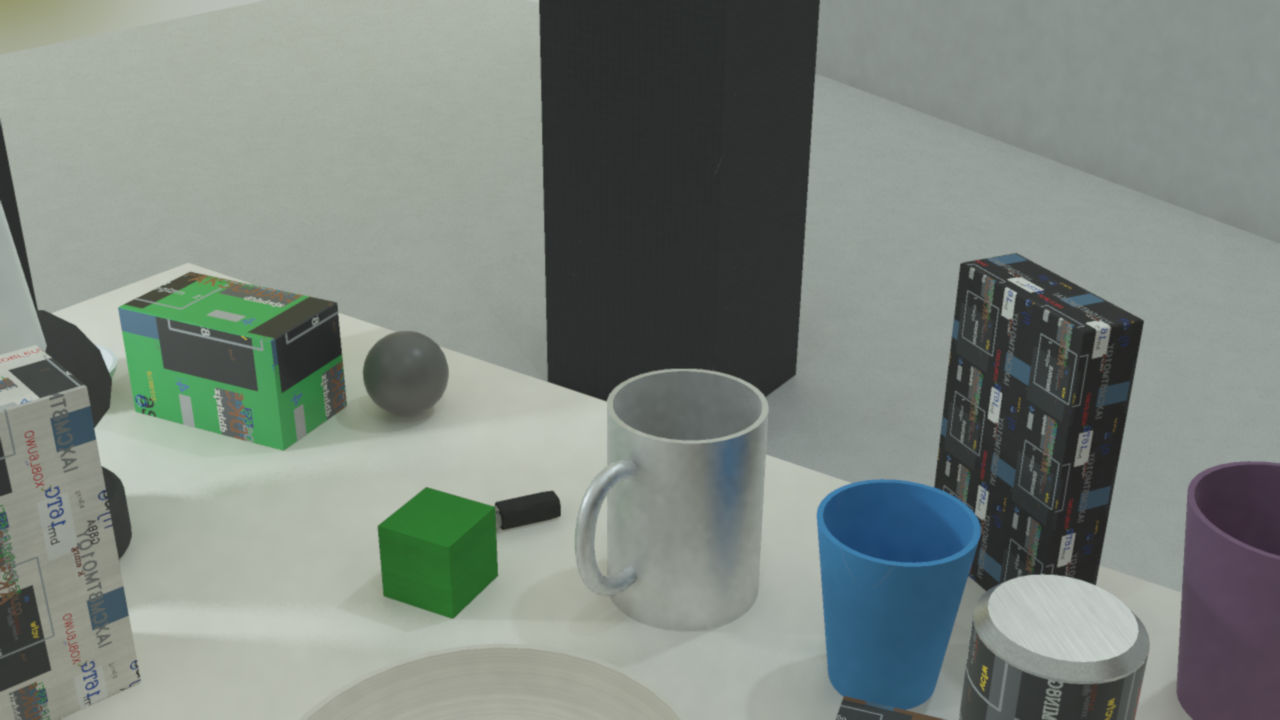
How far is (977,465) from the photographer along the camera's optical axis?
0.736 m

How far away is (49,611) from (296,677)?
120 mm

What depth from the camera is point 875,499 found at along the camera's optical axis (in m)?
0.679

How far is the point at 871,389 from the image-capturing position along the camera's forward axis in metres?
2.713

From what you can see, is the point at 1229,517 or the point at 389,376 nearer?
the point at 1229,517

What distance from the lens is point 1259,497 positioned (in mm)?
663

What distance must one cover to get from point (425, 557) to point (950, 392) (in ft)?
0.962

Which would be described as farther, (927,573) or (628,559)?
(628,559)

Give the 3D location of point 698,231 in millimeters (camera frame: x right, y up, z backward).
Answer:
(101, 221, -2377)

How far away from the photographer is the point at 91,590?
639 mm

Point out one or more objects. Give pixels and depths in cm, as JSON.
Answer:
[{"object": "cube", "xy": [438, 551], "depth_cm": 70.9}, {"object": "box", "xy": [1035, 417], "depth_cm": 68.4}]

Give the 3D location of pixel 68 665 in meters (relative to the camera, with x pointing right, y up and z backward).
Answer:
(-0.266, -0.142, -0.644)

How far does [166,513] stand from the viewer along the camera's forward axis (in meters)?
0.814

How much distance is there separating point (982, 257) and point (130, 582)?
2858 millimetres

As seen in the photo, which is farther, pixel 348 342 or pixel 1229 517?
pixel 348 342

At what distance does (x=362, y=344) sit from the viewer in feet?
3.373

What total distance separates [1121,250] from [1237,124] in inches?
18.40

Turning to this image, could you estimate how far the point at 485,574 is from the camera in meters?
0.746
